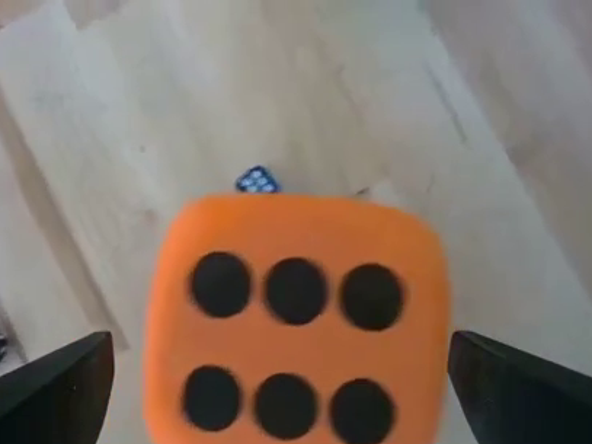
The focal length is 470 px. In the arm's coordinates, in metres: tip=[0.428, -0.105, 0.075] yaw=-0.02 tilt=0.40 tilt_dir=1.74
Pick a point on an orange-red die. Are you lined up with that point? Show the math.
Orange-red die: pixel (291, 350)
Going straight down, the gripper lands at: (285, 344)
Error right in the image ≈ 0.001 m
Error up in the image ≈ -0.001 m
Image right, in the arm's axes = (cos(yaw), sin(yaw)) = (cos(-0.02), sin(-0.02)) = (1.000, -0.020)
Image up, in the arm's axes = (-sin(yaw), cos(yaw)) = (0.020, 1.000)
Move = error right × image right + error up × image up = 0.001 × (1.000, -0.020) + (-0.001) × (0.020, 1.000) = (0.001, -0.001) m
Target = tip + move = (0.428, -0.105) + (0.001, -0.001) = (0.429, -0.106) m
Distance to move = √(0.001² + (-0.001)²) = 0.001 m
Lined up (within 0.02 m)? 0.001 < 0.02, so yes
